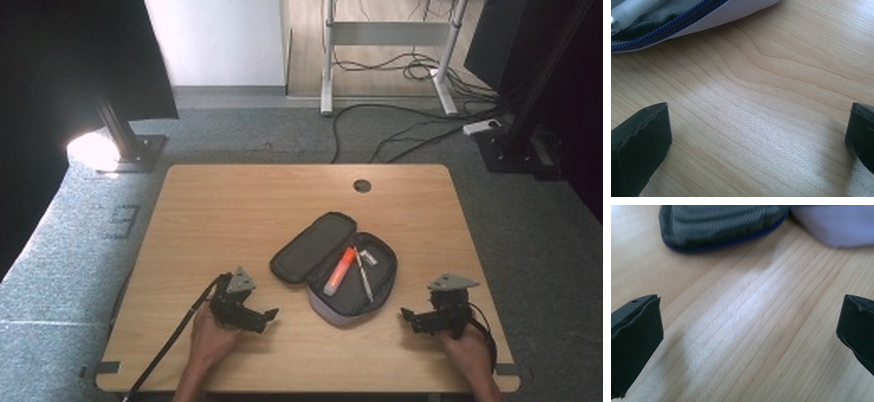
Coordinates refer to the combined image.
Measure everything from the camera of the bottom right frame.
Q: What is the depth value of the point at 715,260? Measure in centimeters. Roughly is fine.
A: 14 centimeters.
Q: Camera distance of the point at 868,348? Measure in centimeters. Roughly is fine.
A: 7 centimeters.
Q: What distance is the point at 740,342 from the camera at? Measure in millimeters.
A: 109 millimeters.
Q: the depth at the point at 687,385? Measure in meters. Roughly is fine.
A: 0.10 meters.
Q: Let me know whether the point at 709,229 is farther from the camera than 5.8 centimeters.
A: Yes.
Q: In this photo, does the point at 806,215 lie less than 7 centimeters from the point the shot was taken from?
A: No.
